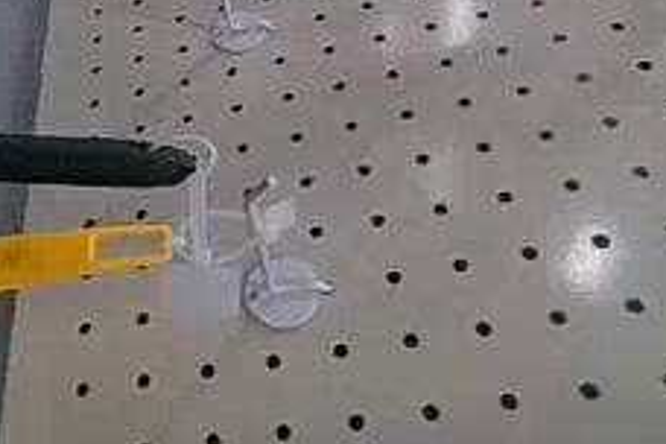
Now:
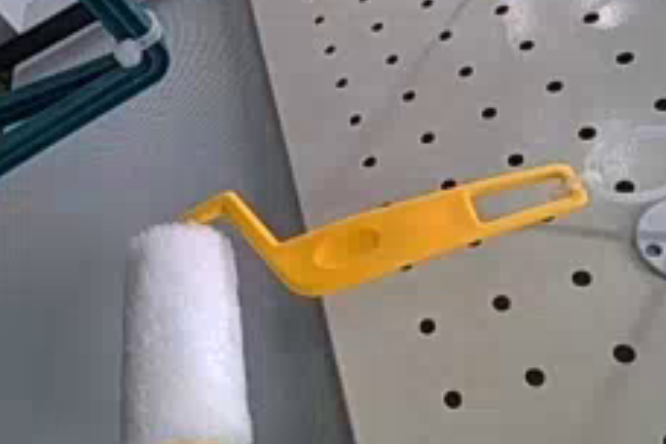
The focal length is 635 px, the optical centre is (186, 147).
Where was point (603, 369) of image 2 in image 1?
[190, 381]
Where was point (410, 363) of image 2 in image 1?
[64, 356]
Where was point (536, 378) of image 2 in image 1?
[144, 381]
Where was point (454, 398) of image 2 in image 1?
[83, 389]
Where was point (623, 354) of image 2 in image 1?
[207, 372]
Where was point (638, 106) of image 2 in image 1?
[290, 179]
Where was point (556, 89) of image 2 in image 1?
[243, 150]
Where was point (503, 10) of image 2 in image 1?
[233, 72]
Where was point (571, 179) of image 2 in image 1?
[166, 239]
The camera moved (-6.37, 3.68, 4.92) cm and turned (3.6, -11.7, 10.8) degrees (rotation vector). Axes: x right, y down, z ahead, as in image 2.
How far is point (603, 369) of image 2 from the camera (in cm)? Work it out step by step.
Same point in image 1: (190, 381)
Lens distortion: small
Corrected for the turn = (190, 381) rotated by (-3.6, 11.7, -10.8) degrees = (374, 417)
Shift in x = 374 - 603 = -229 px
Pixels from centre = 374 - 186 = 188 px
Depth = (focal length * move right - pixels from centre * move ahead) / shift = (635 * (-6.37) - 188 * 4.92) / (-229) = (-4044.95 - 924.96) / (-229) = -4969.91 / (-229) = 21.7 cm
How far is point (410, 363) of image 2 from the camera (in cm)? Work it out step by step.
Same point in image 1: (64, 356)
Lens distortion: small
Corrected for the turn = (64, 356) rotated by (-3.6, 11.7, -10.8) degrees = (238, 406)
Shift in x = 238 - 410 = -172 px
Pixels from centre = 238 - 186 = 52 px
Depth = (focal length * move right - pixels from centre * move ahead) / shift = (635 * (-6.37) - 52 * 4.92) / (-172) = (-4044.95 - 255.84) / (-172) = -4300.79 / (-172) = 25.0 cm
